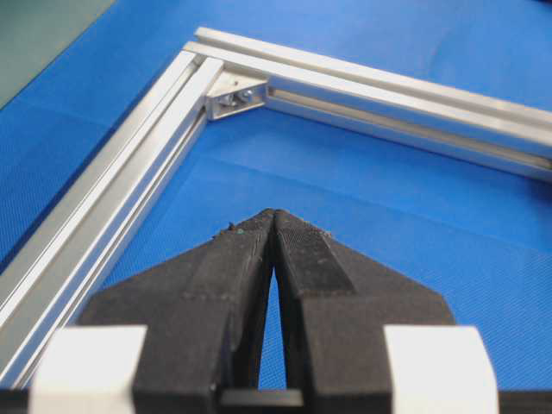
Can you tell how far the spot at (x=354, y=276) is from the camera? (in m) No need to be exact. 0.09m
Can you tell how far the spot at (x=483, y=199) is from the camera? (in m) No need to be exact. 0.31m
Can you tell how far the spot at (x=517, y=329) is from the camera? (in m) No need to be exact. 0.26m
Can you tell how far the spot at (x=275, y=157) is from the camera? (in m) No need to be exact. 0.33m
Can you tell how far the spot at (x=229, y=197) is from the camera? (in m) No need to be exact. 0.31m
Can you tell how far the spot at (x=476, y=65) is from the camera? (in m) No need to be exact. 0.40m
